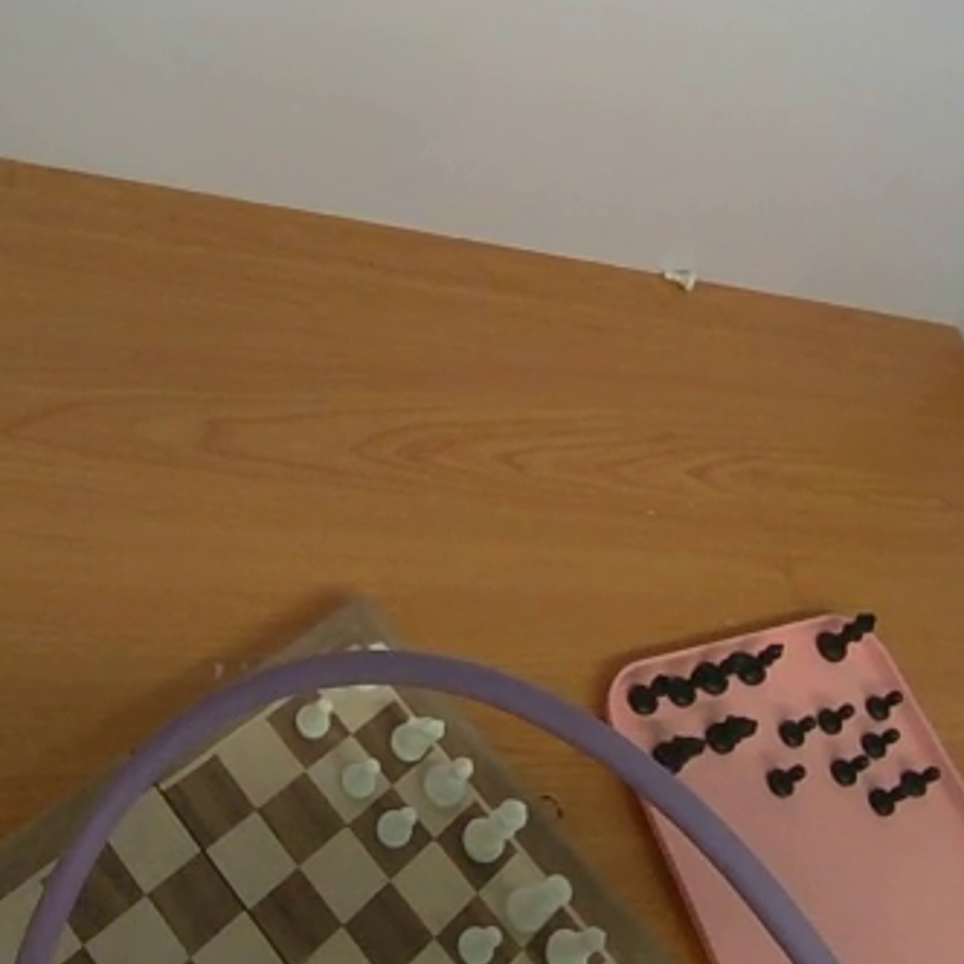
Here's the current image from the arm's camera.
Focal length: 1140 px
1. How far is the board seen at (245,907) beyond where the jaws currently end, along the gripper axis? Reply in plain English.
Along where the gripper points, the separation between its tips and the board seen at (245,907) is 260 mm.
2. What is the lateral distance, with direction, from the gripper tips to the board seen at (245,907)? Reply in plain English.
The lateral offset of the board seen at (245,907) from the gripper fingertips is 91 mm left.
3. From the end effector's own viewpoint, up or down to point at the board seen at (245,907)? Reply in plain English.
To point right at the board seen at (245,907), the image-frame shift for the gripper is down.
